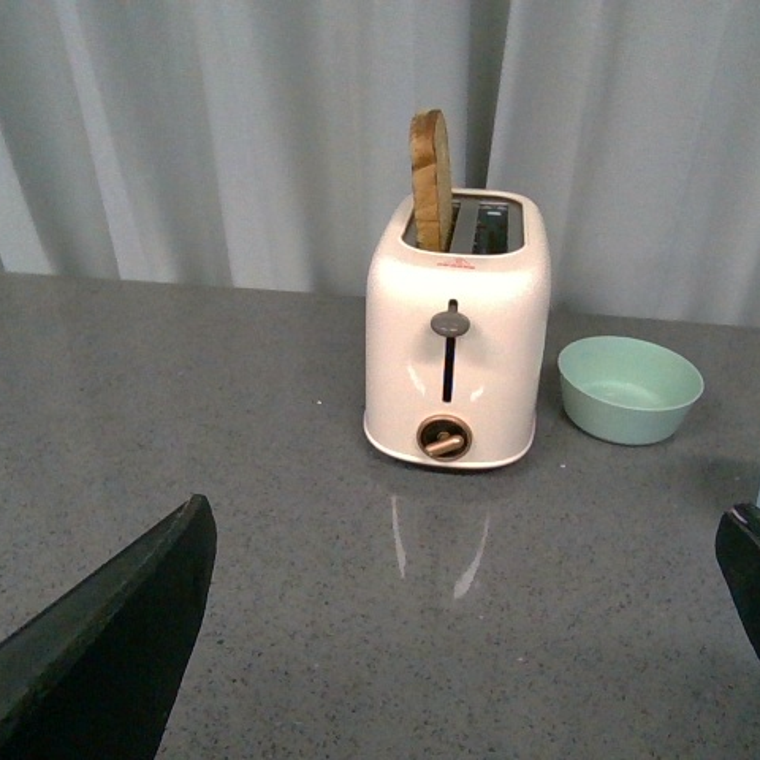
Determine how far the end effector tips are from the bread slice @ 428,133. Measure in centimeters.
39.4 cm.

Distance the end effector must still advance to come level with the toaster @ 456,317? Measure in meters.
0.283 m.

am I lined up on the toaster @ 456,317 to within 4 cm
No.

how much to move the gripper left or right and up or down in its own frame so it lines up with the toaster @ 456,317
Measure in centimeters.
Right: 2.4 cm; down: 8.8 cm.

